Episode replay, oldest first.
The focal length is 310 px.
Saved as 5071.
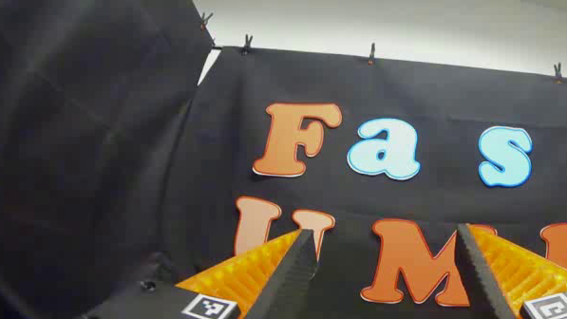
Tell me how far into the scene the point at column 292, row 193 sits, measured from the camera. 1007 mm
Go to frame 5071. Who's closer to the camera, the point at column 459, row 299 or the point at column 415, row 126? the point at column 459, row 299
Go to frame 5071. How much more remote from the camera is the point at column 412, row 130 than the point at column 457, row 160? 116 mm
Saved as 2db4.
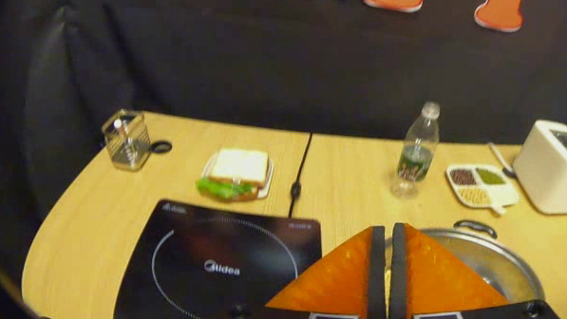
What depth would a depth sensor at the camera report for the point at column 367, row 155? 722 mm
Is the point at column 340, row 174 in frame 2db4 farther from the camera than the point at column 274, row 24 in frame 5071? no
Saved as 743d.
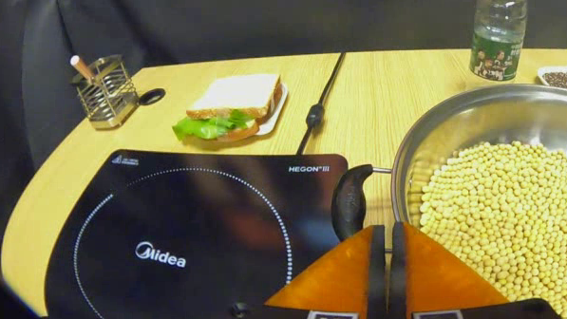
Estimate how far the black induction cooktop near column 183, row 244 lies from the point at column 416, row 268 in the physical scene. 172 mm
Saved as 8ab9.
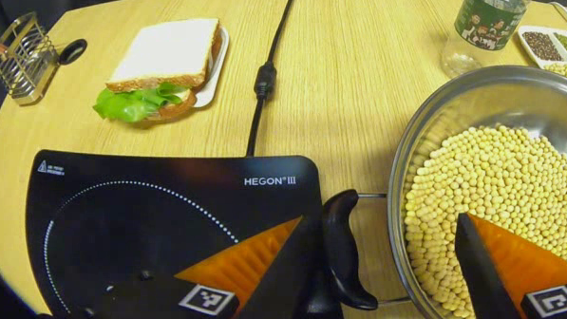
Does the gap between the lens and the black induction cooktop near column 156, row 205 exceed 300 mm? no
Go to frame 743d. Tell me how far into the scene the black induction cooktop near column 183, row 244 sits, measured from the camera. 217 mm
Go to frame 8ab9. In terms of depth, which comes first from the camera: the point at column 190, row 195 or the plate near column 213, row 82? the point at column 190, row 195
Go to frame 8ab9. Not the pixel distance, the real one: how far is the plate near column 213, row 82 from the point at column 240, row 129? 65 mm
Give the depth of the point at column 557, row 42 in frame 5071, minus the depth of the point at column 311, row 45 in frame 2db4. 351 mm
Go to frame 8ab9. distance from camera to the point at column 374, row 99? 282 mm
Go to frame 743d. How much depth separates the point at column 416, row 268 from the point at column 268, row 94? 281 mm
